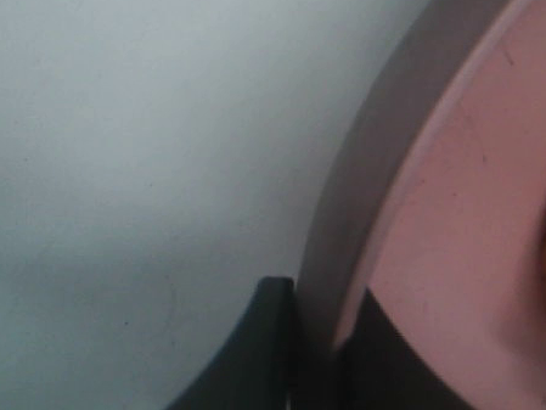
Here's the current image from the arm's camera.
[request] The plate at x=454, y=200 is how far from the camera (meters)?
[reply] Roughly 0.119 meters from the viewpoint.
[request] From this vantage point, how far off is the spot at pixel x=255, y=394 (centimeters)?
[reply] Roughly 7.8 centimeters.
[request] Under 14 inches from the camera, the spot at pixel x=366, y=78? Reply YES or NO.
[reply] YES.
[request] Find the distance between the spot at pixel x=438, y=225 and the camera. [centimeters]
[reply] It's 12.0 centimeters away.
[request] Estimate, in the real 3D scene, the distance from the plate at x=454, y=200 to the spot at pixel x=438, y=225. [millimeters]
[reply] It's about 6 millimeters.
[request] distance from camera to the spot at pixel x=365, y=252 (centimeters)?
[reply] The camera is 8.3 centimeters from the spot at pixel x=365, y=252.
